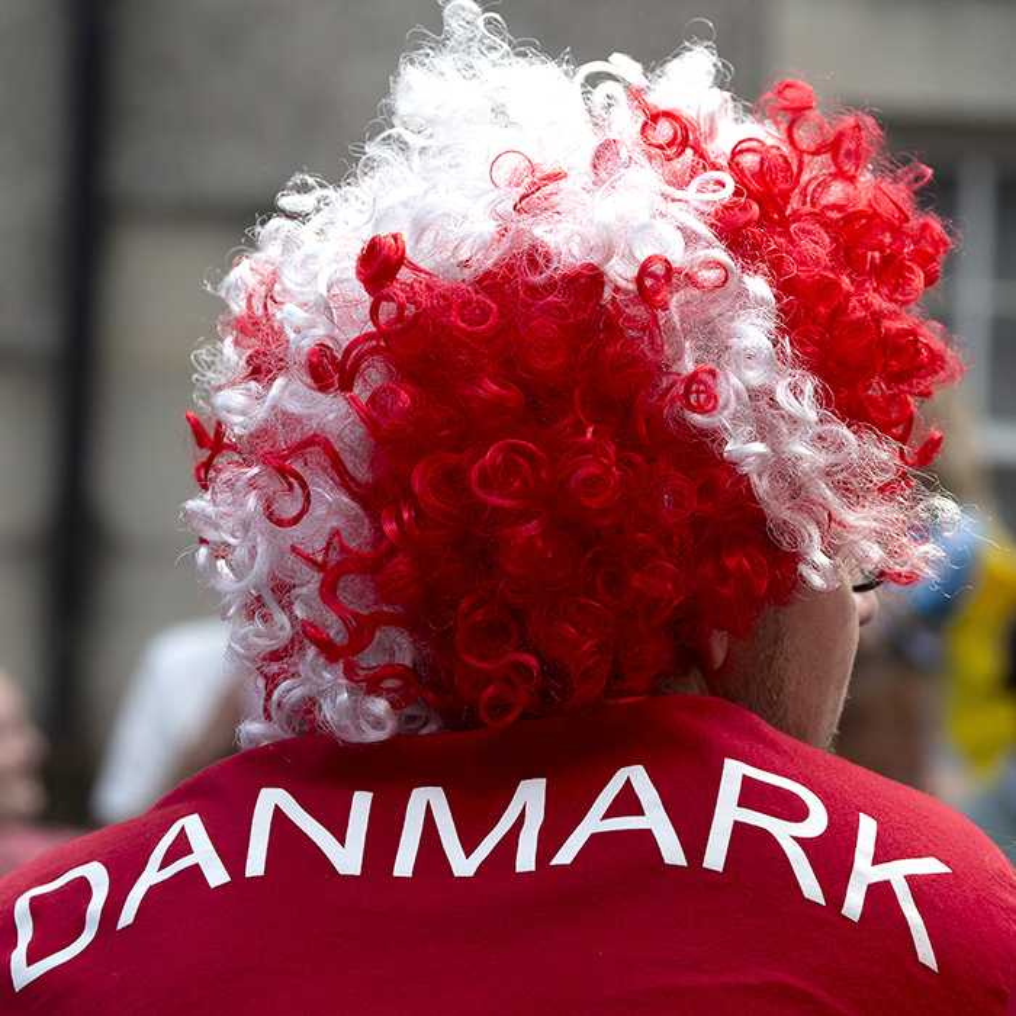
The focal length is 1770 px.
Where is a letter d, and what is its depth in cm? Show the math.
Location: (26, 925)
Opposite edges: (12, 980), (102, 865)
Span in the image = √((102 − 12)² + (980 − 865)²) = 146 px
Actual span ≈ 6.2 cm
Depth = focal length × actual span ÷ span in the image = 1770 × 6.2 ÷ 146 = 75.2 cm
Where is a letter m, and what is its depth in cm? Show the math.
Location: (450, 833)
Opposite edges: (399, 839), (542, 819)
Span in the image = √((542 − 399)² + (839 − 819)²) = 144 px
Actual span ≈ 6.0 cm
Depth = focal length × actual span ÷ span in the image = 1770 × 6.0 ÷ 144 = 73.8 cm
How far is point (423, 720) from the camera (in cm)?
79.9
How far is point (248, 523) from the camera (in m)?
0.784
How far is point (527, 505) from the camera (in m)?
0.744
